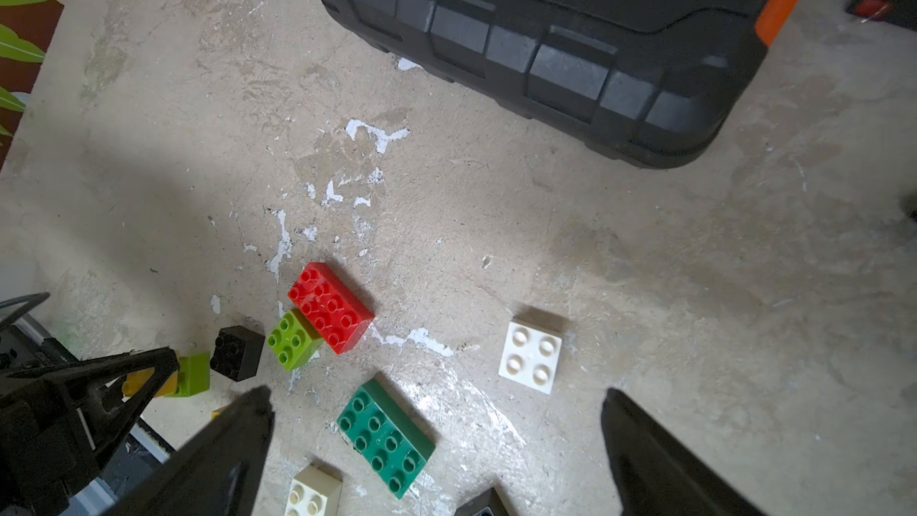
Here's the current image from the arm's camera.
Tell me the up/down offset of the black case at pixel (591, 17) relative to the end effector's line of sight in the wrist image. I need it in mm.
Up: 94mm
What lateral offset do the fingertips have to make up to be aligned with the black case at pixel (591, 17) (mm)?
Right: 78mm
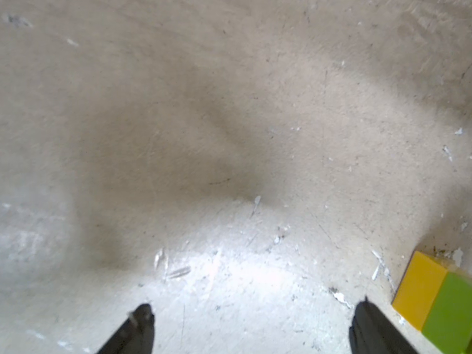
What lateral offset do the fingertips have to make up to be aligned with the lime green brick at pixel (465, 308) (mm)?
Right: 91mm
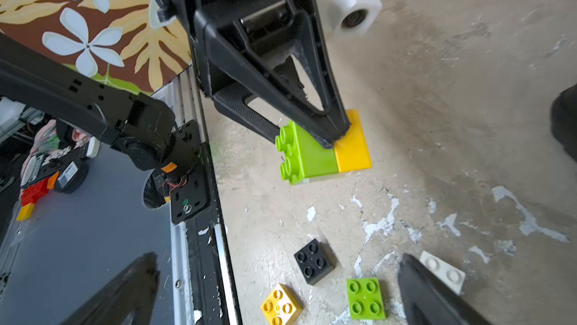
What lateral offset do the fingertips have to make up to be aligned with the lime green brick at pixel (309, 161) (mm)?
Right: 18mm
